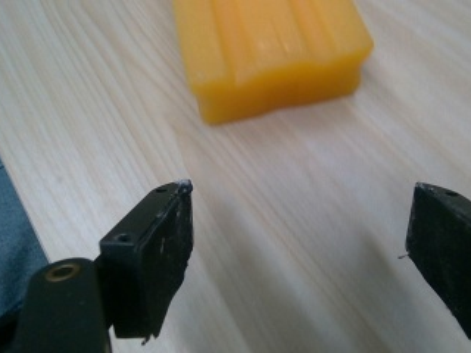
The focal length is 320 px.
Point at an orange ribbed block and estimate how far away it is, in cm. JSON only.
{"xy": [274, 53], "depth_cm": 12.0}
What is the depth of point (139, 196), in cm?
13.2
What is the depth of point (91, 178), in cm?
13.6
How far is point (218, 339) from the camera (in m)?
0.11
